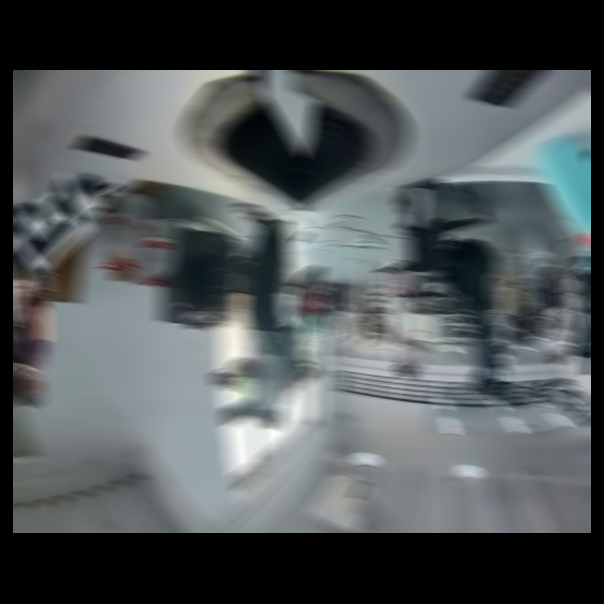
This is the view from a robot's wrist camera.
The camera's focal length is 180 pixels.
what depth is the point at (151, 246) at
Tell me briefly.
Its depth is about 1.35 m.
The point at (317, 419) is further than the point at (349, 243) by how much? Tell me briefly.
It's 3.63 m farther away.
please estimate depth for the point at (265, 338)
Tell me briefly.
I'd say 1.19 m.
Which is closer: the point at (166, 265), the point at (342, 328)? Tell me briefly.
Pretty sure it's the point at (166, 265).
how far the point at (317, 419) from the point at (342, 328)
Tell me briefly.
~3.29 m
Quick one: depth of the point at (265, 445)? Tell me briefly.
About 3.85 m from the camera.
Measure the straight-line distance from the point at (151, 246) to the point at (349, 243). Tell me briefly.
Somewhere around 1.97 m.
